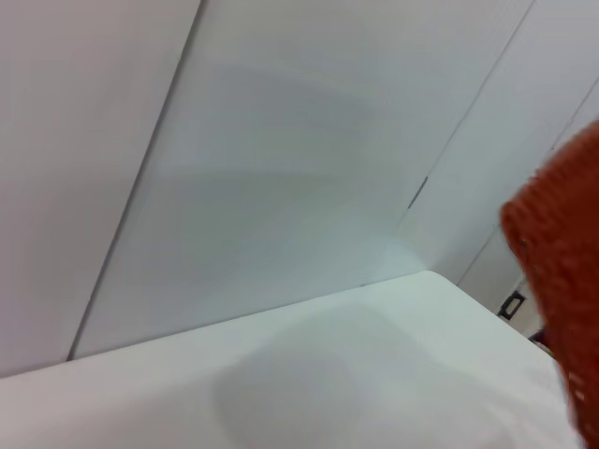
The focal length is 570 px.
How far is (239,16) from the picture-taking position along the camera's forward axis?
325 mm

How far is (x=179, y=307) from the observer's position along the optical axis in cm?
48.1

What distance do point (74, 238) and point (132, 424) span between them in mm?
146

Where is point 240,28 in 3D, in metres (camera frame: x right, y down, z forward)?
(-0.031, -0.115, 0.331)

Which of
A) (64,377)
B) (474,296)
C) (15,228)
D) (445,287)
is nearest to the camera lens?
(15,228)

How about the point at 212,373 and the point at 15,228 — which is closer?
the point at 15,228

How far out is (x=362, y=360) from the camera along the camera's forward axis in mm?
608

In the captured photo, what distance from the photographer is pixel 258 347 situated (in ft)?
1.80

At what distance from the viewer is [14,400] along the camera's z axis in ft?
1.25

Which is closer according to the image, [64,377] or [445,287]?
[64,377]

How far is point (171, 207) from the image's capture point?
0.39 meters

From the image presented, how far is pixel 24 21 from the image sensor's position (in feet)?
0.82

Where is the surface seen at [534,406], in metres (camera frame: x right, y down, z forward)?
(0.288, 0.214, 0.686)

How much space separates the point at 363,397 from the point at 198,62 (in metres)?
0.36

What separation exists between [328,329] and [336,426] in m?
0.14

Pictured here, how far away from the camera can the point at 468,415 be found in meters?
0.60

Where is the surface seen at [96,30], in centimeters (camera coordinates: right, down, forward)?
(-9.3, -9.4, 27.4)

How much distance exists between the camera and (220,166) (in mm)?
397

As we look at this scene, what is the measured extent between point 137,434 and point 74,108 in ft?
0.76

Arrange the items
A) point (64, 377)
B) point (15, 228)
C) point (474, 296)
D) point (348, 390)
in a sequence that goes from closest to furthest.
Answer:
point (15, 228) < point (64, 377) < point (348, 390) < point (474, 296)

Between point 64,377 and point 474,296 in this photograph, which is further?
point 474,296

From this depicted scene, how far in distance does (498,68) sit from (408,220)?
204 mm

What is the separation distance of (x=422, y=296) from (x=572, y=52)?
0.38m
